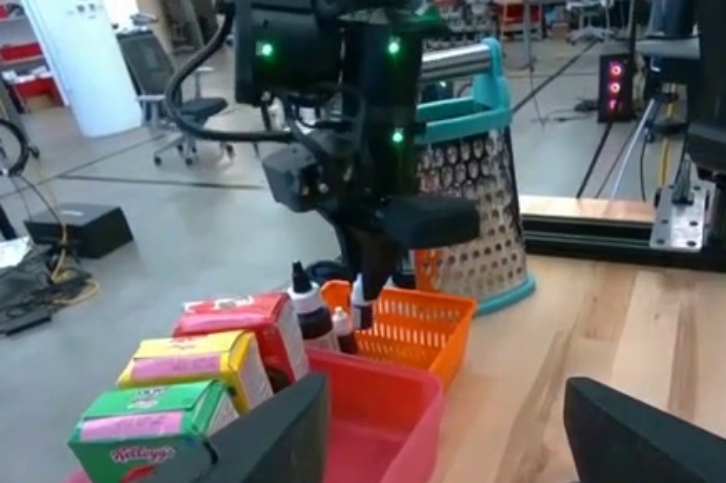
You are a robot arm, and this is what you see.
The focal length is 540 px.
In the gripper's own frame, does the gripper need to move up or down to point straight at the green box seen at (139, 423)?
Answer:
down
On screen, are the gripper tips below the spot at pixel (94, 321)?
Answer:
Yes.
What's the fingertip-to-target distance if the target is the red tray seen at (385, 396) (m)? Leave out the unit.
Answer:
0.30
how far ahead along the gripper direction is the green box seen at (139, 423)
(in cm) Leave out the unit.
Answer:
14
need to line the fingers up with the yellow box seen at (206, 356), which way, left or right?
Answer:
left
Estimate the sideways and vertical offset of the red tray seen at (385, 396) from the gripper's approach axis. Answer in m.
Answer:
left: 0.02 and down: 0.15
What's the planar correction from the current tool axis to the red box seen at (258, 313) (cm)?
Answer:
left: 10 and down: 7
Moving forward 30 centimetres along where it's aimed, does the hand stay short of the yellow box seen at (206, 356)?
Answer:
No.
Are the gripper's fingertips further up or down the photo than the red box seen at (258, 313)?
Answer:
Down.
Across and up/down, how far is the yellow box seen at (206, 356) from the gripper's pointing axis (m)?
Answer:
left: 0.12 and down: 0.08
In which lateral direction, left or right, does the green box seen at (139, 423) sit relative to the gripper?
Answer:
left
